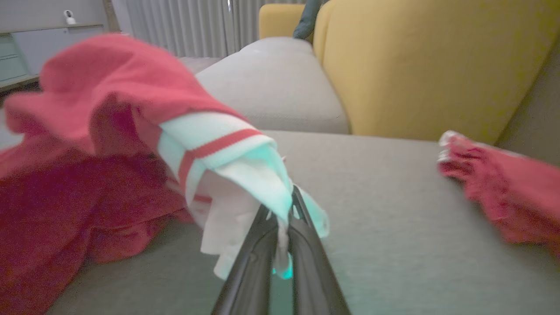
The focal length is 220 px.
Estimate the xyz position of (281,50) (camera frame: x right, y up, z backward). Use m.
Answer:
(0.008, 0.812, -1.389)

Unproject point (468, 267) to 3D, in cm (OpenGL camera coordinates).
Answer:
(14.8, -7.2, -16.3)

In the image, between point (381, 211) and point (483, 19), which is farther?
point (483, 19)

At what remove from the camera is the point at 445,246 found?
177 mm

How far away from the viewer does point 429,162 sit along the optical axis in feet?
0.96

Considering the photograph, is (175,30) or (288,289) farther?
(175,30)

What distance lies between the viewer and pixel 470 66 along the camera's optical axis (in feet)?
1.26

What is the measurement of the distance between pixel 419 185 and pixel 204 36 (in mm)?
3961

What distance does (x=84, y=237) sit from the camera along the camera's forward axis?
0.467 ft

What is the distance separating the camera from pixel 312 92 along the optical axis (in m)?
0.65

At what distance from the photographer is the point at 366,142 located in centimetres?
34.1

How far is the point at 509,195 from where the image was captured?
0.516ft

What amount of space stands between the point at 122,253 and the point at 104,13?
391.8cm

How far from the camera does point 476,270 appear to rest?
6.32 inches

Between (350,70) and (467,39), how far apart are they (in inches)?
12.43

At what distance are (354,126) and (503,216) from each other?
1.419ft

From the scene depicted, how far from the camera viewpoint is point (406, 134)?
0.47 m

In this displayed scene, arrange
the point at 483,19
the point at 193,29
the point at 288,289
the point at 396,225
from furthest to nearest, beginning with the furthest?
the point at 193,29 > the point at 483,19 > the point at 396,225 > the point at 288,289

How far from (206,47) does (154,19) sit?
0.84 metres

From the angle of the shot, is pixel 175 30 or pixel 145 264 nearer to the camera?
pixel 145 264

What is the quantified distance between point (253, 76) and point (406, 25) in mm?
466

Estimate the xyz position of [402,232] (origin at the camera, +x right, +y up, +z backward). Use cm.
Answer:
(10.8, -5.0, -18.8)

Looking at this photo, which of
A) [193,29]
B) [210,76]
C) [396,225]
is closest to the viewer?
[396,225]
